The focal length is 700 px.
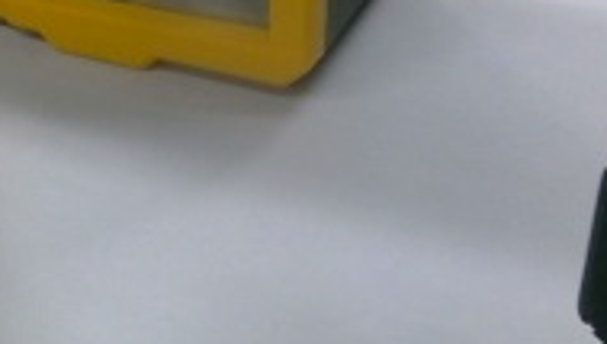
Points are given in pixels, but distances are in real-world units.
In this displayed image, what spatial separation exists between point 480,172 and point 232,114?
0.310 feet

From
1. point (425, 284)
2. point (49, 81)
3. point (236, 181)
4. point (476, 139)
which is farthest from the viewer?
point (49, 81)

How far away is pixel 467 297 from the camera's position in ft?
0.686

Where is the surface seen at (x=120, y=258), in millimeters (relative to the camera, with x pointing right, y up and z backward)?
(-57, -27, -213)

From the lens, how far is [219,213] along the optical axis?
0.762 ft

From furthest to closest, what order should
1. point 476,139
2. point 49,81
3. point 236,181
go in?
point 49,81 → point 476,139 → point 236,181

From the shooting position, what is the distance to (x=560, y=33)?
0.338 m

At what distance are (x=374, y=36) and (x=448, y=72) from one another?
4.2 cm

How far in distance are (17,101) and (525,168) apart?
0.656 feet

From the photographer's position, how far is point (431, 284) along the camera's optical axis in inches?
8.38

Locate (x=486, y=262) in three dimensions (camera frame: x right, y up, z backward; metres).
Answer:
(0.054, -0.027, -0.221)

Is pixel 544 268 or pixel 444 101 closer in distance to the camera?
pixel 544 268

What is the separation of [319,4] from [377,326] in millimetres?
122

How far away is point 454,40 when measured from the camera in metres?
0.331

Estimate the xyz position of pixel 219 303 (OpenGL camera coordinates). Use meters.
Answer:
(-0.024, -0.038, -0.202)

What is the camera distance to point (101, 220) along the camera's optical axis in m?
0.227

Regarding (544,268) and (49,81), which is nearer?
(544,268)

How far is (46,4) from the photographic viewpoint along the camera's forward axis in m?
0.300

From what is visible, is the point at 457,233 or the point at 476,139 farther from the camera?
the point at 476,139

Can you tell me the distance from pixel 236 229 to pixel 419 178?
0.223ft

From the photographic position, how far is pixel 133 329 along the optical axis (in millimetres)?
193

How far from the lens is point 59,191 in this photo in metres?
0.237

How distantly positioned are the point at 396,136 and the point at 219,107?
0.070m
